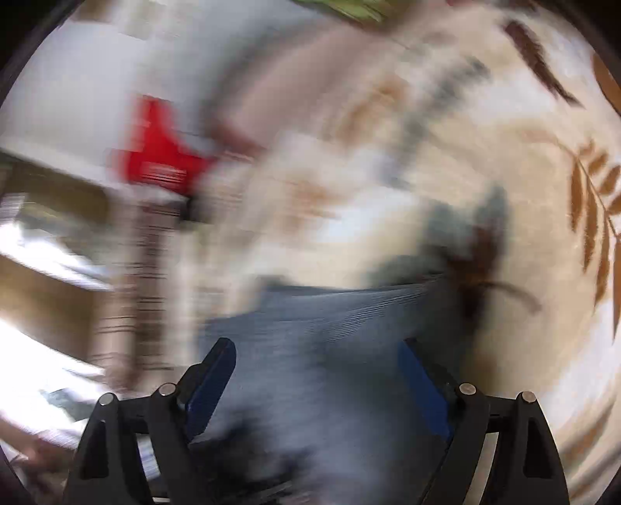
the spot at pixel column 439, row 317 distance from lens	0.144 m
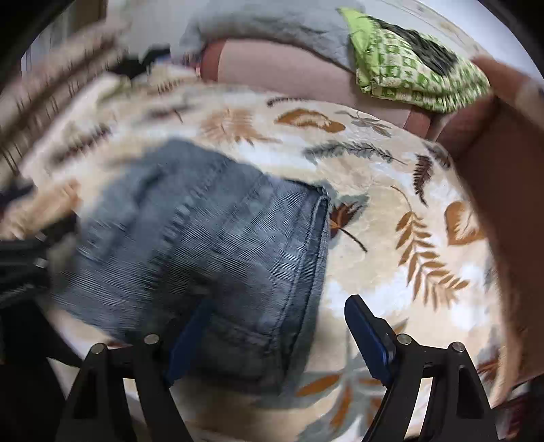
the spot at pixel column 243, row 73 distance from lens	0.500 m
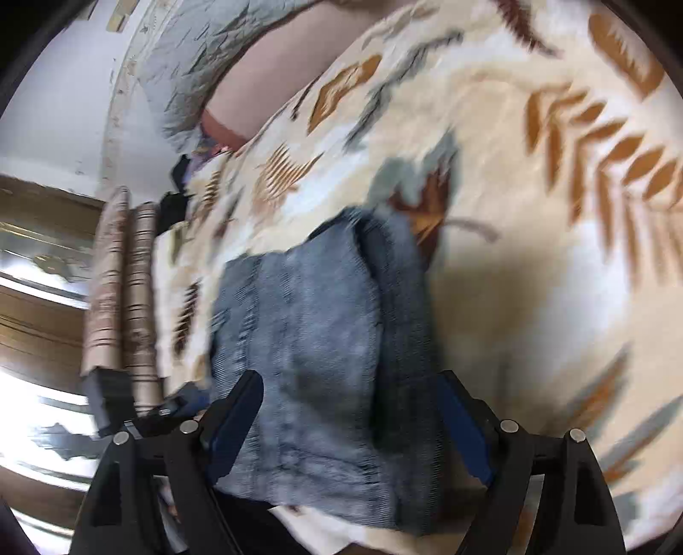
the spot at pixel column 509, row 307 distance from lens	0.104 m
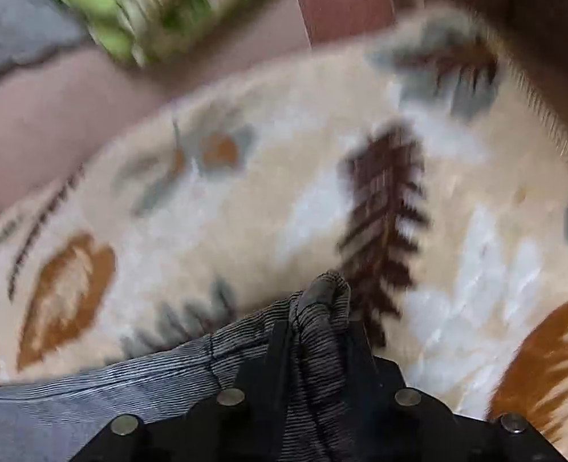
the spot at pixel column 106, row 306 distance from lens	0.235 m
